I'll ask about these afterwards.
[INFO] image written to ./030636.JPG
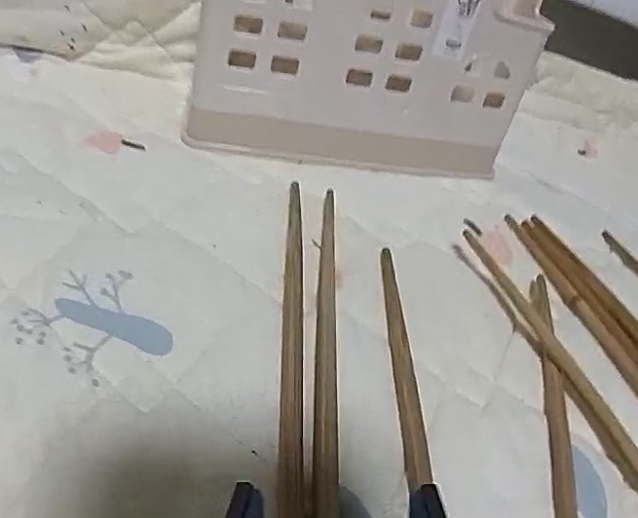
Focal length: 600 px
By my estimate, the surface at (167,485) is 0.160 metres from the camera.
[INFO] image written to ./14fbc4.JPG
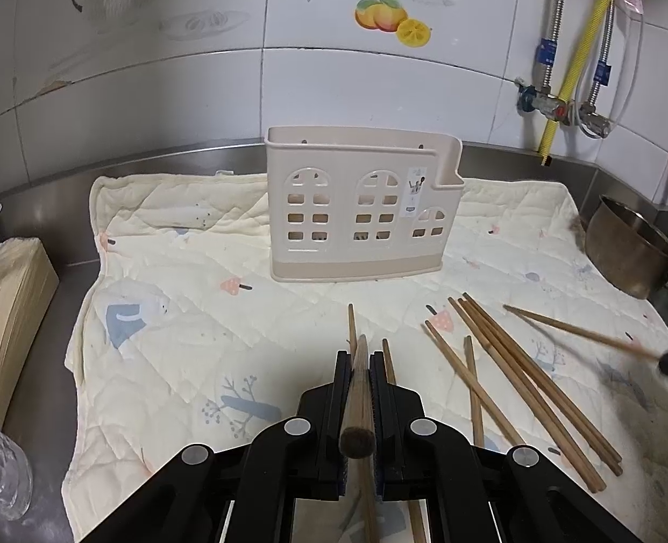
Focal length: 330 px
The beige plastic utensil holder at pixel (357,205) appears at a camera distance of 0.289 metres.
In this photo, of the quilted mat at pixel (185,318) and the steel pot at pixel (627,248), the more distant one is the steel pot.
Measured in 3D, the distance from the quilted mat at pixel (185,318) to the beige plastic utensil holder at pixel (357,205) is 0.188 metres.
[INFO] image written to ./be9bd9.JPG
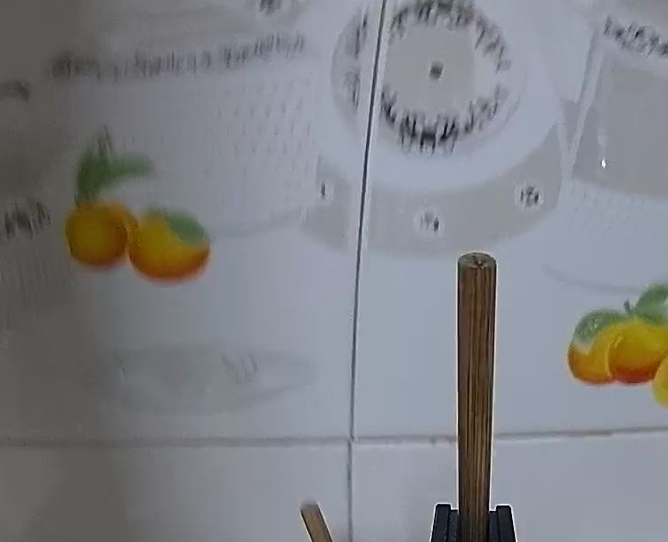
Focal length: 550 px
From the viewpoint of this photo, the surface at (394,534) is 0.261 metres away.
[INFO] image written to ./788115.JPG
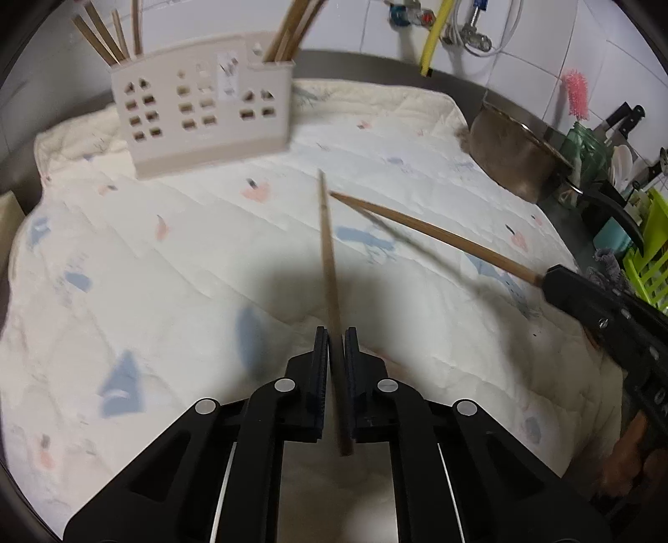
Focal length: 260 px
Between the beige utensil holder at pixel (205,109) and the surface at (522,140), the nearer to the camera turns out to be the beige utensil holder at pixel (205,109).
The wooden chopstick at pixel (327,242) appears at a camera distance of 0.189 metres.
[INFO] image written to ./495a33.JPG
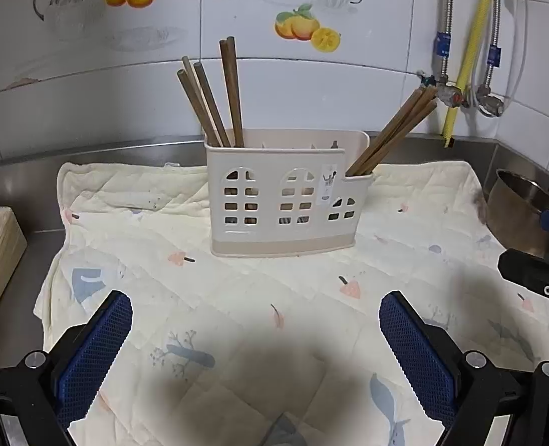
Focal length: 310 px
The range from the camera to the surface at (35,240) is 0.366 metres.
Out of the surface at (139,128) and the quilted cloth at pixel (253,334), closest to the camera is the quilted cloth at pixel (253,334).
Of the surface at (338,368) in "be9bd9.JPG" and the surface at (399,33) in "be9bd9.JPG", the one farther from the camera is the surface at (338,368) in "be9bd9.JPG".
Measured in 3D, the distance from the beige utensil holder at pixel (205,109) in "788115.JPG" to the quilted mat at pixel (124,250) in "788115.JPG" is 0.151 metres.
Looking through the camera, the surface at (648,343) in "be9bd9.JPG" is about 0.234 metres away.
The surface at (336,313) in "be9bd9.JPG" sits 0.227 metres from the camera.
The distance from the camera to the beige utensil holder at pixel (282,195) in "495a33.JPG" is 0.336 metres.
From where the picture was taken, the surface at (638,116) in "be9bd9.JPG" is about 0.204 metres away.
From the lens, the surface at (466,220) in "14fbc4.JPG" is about 0.446 metres away.
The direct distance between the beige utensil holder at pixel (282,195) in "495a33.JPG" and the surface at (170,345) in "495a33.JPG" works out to 0.194 metres.
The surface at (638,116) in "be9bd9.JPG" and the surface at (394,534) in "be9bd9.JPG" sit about 0.237 metres from each other.
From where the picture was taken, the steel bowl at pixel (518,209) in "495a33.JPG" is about 0.375 metres away.
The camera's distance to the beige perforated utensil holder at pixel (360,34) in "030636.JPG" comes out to 0.291 metres.
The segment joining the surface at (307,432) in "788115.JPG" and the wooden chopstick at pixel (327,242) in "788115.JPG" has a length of 0.141 metres.
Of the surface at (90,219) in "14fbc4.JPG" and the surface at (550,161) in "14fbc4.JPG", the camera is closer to the surface at (90,219) in "14fbc4.JPG".
